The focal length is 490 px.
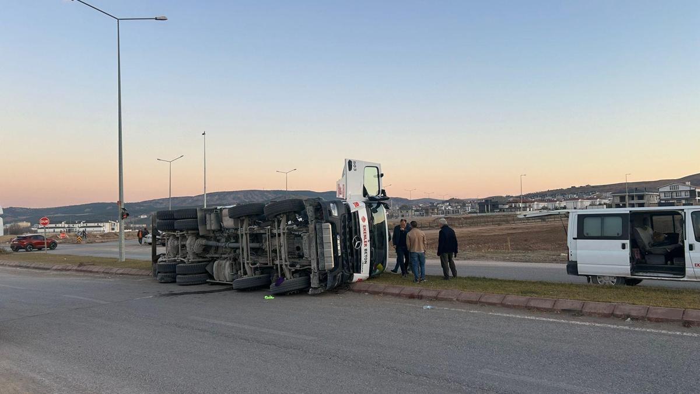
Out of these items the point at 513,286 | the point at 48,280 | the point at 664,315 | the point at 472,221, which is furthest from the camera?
the point at 472,221

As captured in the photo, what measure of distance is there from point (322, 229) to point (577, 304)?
16.8 feet

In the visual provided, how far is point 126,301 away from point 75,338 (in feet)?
11.7

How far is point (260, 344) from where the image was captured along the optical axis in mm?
6922

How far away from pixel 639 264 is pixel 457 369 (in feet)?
24.0

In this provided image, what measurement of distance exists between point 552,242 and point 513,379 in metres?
29.3

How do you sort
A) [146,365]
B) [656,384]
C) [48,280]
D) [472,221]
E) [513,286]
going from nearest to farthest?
[656,384] < [146,365] < [513,286] < [48,280] < [472,221]

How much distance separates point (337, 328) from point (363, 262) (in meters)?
3.86

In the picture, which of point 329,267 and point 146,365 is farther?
point 329,267

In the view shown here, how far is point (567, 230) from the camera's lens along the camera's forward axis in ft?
38.3

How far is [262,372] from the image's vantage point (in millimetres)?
5648

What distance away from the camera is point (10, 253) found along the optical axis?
3531 cm

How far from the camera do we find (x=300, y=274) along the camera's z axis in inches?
449

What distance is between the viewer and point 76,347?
7.16 metres

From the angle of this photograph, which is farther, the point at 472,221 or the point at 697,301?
the point at 472,221

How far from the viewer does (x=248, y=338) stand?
727 cm

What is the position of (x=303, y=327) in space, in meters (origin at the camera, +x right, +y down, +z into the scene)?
(-0.74, 2.08, 7.87)

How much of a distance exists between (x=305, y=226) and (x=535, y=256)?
1357 cm

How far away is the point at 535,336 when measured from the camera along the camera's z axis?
6758 millimetres

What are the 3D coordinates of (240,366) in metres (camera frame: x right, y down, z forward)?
(-1.32, 2.03, 5.89)

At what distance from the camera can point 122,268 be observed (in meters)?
18.1

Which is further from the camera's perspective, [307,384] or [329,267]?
[329,267]

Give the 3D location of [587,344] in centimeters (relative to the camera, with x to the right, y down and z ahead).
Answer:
(304, 188, 630)
